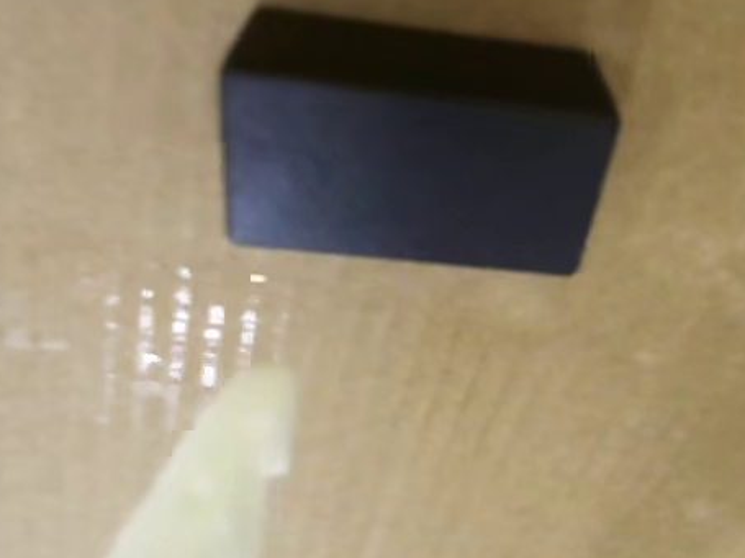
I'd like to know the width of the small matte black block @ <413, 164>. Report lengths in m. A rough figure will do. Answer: 0.02
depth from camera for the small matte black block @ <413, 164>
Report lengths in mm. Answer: 124
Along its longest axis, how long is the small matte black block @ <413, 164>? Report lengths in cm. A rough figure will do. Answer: 3
